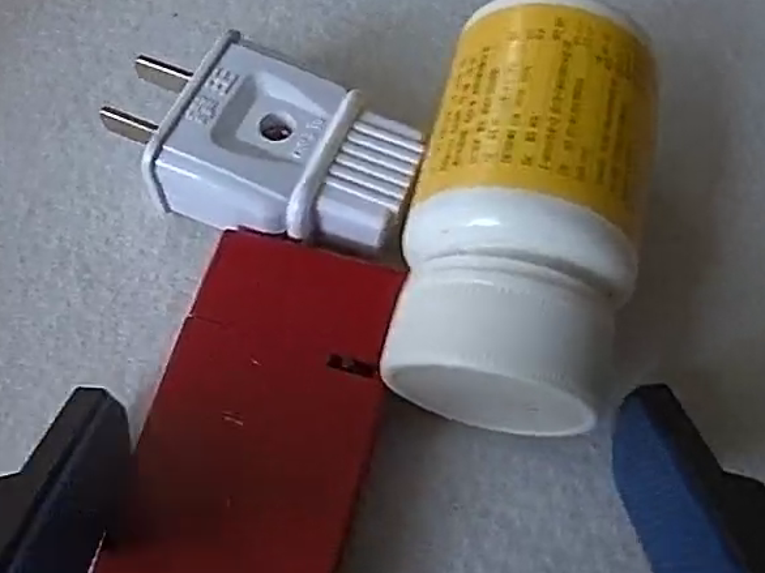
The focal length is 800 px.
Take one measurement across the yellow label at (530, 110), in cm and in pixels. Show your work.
Actual span ≈ 3.2 cm
Edge pixels: (443, 97), (655, 130)
Span in pixels = sqrt((655 - 443)^2 + (130 - 97)^2) = 215 px
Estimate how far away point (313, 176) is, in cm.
12.3
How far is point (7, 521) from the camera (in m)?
0.077
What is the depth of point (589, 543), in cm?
11.0
